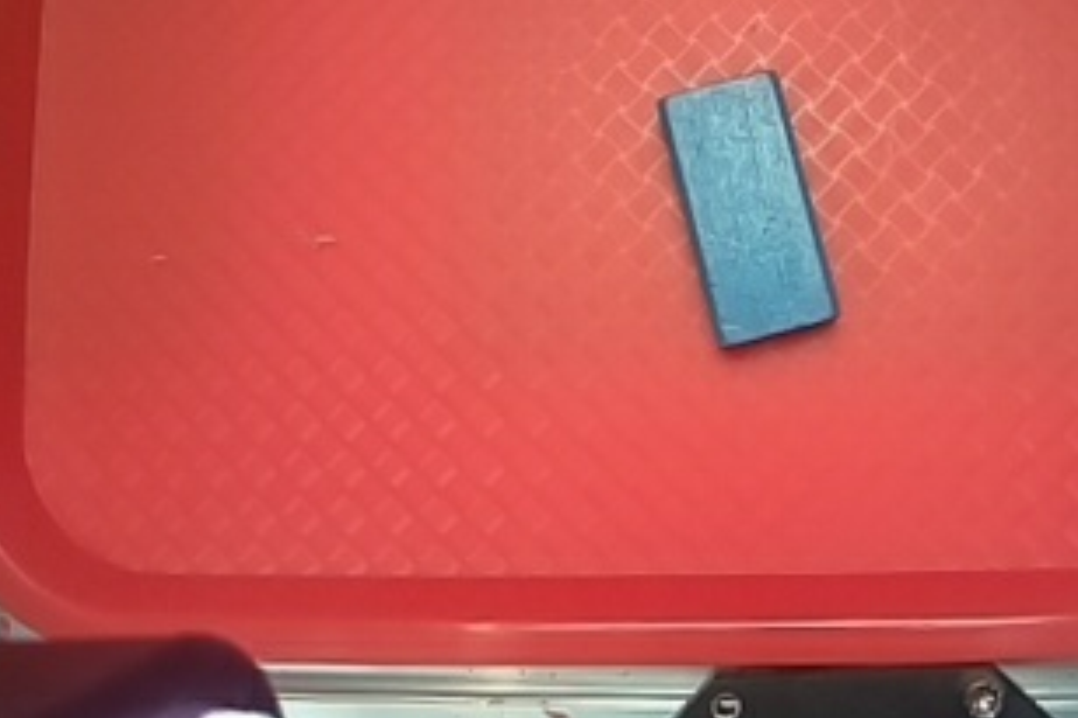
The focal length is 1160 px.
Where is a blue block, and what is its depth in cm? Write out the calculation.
Pixel: (747, 211)
Opposite edges: (718, 86), (781, 338)
Apparent size = √((781 − 718)² + (338 − 86)²) = 260 px
Actual size ≈ 6.3 cm
Distance = focal length × actual size / apparent size = 1160 × 6.3 / 260 = 28.1 cm
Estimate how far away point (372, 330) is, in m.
0.29
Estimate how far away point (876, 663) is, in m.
0.27
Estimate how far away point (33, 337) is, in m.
0.30
